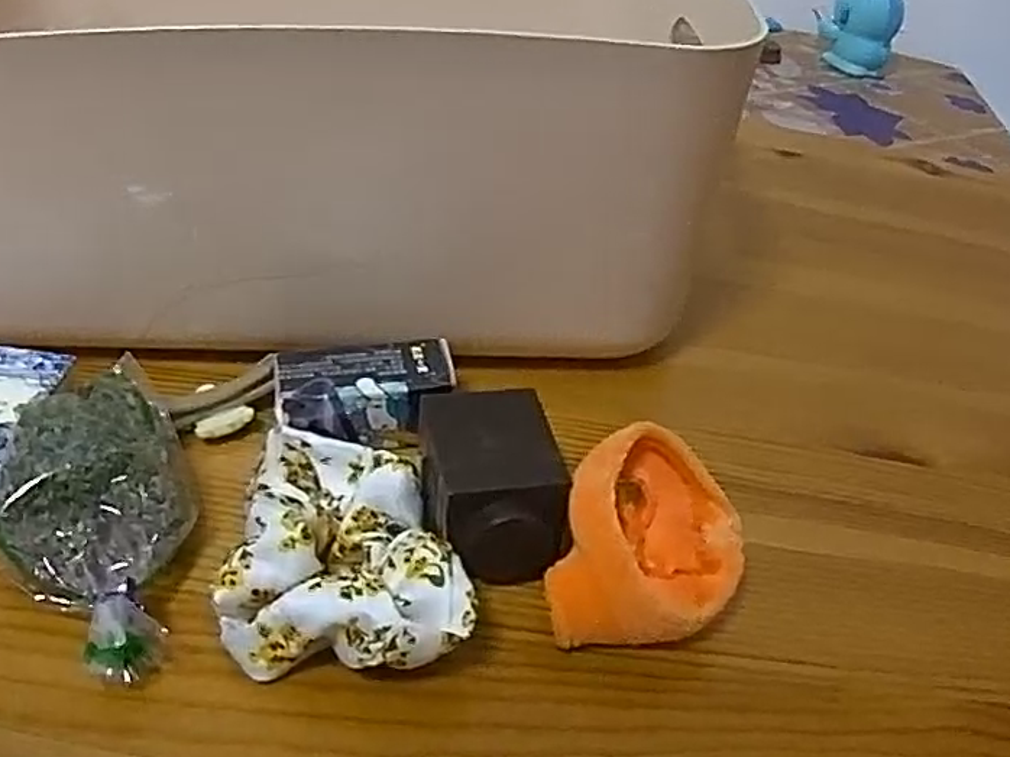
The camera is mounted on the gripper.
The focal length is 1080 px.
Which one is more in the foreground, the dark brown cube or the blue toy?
The dark brown cube

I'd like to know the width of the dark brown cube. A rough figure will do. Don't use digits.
Four centimetres

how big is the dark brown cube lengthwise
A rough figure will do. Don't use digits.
Five centimetres

